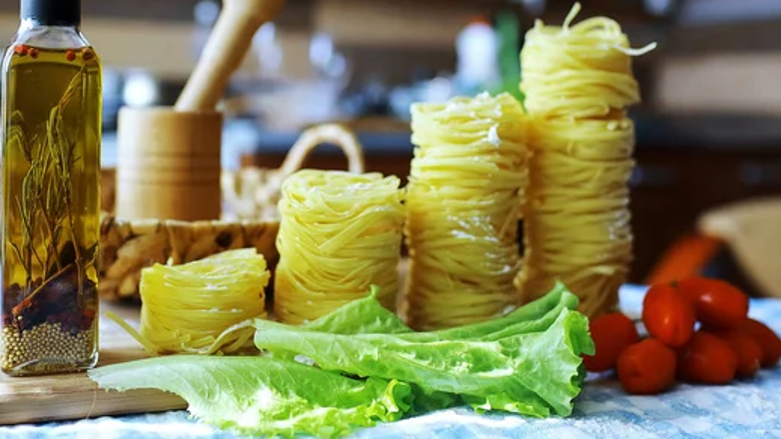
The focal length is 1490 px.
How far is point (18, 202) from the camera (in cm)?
71.3
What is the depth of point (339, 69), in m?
2.572
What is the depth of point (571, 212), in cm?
82.3
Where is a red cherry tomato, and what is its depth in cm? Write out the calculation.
Pixel: (715, 301)
Edges: (677, 283), (745, 316)
Size in pixels = √((745 − 677)² + (316 − 283)²) = 76 px
Physical size ≈ 4.0 cm
Distance = focal length × physical size / size in pixels = 1490 × 4.0 / 76 = 78.4 cm
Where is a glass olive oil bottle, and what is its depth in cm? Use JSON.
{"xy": [51, 164], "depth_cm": 71.3}
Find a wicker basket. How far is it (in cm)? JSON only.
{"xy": [146, 235], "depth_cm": 81.5}
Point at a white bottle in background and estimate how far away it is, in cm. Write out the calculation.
Pixel: (477, 57)
Edges: (474, 93), (479, 18)
Size in pixels = √((479 − 474)² + (93 − 18)²) = 75 px
Physical size ≈ 12.4 cm
Distance = focal length × physical size / size in pixels = 1490 × 12.4 / 75 = 246.3 cm
